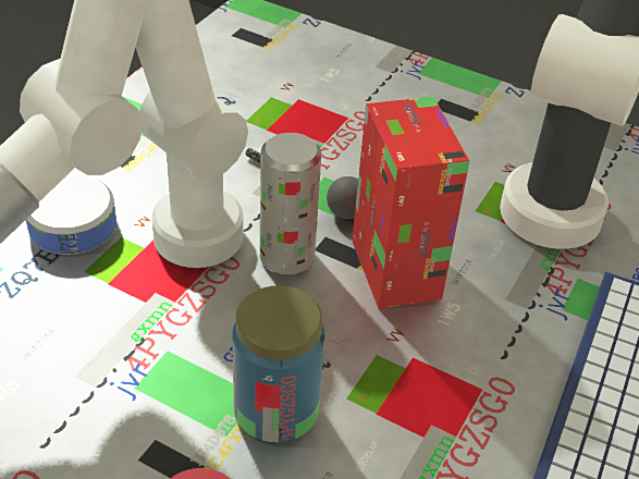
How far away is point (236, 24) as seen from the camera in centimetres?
123.2

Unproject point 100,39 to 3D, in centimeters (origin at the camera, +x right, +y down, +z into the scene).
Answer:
(-15.9, -14.6, 70.2)

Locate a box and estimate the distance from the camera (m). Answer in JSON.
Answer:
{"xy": [407, 200], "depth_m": 0.800}

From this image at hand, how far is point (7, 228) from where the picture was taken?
726mm

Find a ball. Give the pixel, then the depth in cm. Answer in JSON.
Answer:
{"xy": [343, 197], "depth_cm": 94.5}

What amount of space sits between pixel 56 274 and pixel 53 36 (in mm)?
1886

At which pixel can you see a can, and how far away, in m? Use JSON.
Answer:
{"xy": [289, 203], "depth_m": 0.845}

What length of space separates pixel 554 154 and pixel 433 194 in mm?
171

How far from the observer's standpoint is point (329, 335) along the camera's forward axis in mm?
861

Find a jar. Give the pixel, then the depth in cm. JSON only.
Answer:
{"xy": [278, 363], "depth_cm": 70.7}

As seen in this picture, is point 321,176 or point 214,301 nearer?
point 214,301

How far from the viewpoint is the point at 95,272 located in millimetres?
903

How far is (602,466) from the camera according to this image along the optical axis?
760mm

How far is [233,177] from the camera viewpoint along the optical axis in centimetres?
101.2

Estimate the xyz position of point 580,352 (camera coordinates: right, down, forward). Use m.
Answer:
(0.227, 0.098, 0.844)

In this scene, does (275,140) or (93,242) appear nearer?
(275,140)

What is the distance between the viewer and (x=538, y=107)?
1.132m

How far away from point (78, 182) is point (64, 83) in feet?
0.755

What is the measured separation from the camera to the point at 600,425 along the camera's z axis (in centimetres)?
78.5

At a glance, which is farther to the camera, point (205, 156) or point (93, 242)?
point (93, 242)

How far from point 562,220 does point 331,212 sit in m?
0.227
